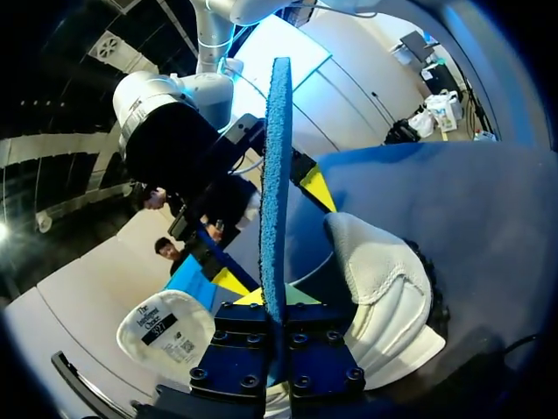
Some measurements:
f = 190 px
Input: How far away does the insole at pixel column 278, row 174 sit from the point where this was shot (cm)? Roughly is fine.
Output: 7 cm
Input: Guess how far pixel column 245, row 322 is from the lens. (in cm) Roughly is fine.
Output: 7 cm
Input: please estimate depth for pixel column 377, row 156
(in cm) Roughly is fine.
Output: 37 cm
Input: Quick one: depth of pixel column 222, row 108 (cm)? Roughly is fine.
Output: 27 cm
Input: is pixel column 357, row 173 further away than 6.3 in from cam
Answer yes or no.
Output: yes
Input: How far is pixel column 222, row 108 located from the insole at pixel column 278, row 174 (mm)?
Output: 277 mm
